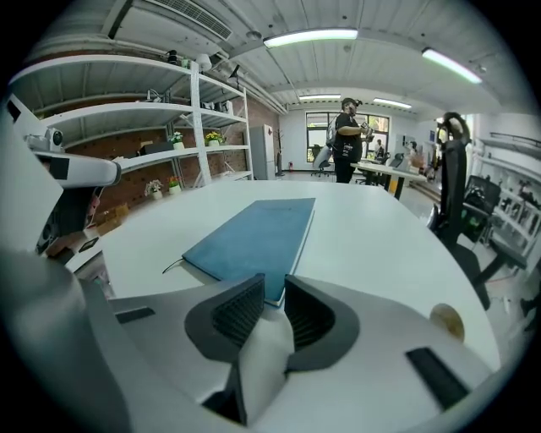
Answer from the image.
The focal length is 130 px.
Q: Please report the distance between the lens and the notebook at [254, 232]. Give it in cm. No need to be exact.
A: It's roughly 20 centimetres from the lens.
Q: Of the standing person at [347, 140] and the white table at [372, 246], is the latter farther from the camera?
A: Nope
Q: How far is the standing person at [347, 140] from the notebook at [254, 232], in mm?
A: Roughly 1828 millimetres in a straight line.
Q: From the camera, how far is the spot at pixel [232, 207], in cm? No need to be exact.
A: 33 centimetres or so.
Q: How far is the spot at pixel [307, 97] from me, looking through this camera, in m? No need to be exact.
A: That's 2.85 metres.
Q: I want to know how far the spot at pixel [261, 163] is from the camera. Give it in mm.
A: Estimated at 2812 millimetres.
